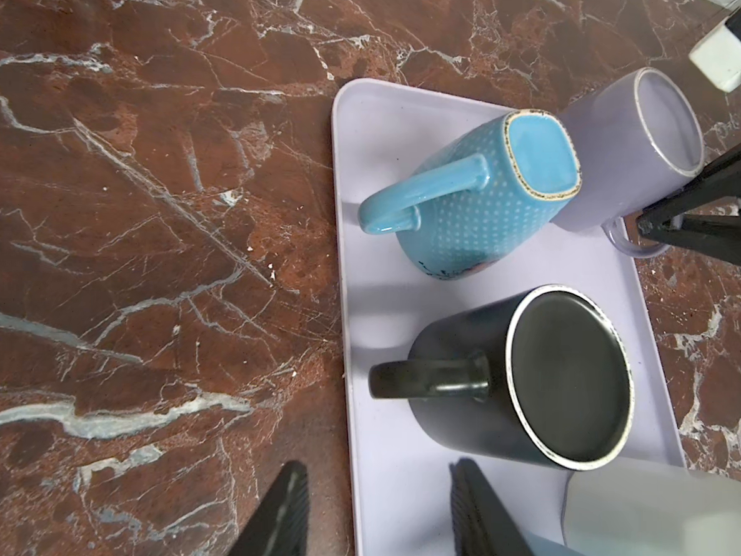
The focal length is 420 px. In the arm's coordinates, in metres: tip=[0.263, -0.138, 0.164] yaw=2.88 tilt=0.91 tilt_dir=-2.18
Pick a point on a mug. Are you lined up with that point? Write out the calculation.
Mug: at (620, 149)
Going straight down, the gripper lands at: (262, 448)
Offset right in the picture ≈ 0.198 m
Offset up in the picture ≈ 0.166 m
Picture right, in the arm's axes = (cos(yaw), sin(yaw)) = (cos(2.88), sin(2.88)) = (-0.966, 0.259)
Picture up, in the arm's axes = (-sin(yaw), cos(yaw)) = (-0.259, -0.966)
Move = offset right × picture right + offset up × picture up = 0.198 × (-0.966, 0.259) + 0.166 × (-0.259, -0.966) = (-0.234, -0.109) m
Target = tip + move = (0.263, -0.138) + (-0.234, -0.109) = (0.029, -0.247) m
Distance to move = √((-0.234)² + (-0.109)²) = 0.258 m
Lined up (within 0.02 m)? 0.258 ≥ 0.02, so no
